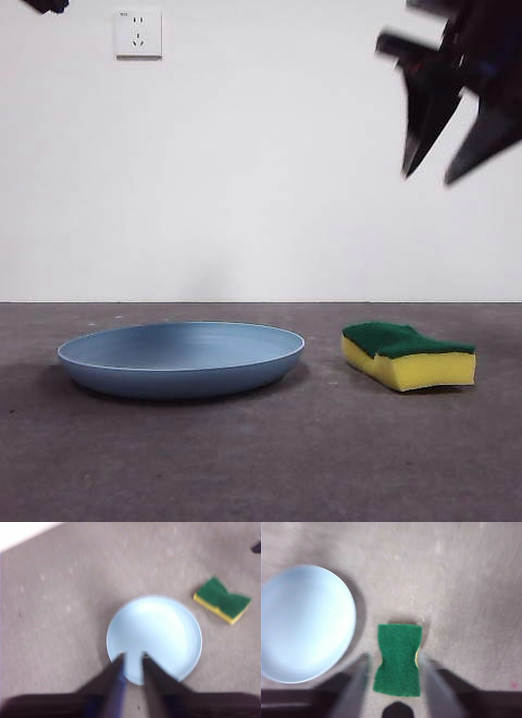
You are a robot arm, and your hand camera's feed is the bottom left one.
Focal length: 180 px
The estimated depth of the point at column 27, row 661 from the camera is 16.9 in.
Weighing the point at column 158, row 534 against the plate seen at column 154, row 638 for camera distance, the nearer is the plate seen at column 154, row 638.
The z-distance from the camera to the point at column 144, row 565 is 20.6 in.
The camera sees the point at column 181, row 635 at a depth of 16.1 in.
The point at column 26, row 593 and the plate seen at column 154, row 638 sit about 15.1 in from each other.
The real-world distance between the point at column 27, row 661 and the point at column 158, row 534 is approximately 19.8 in.
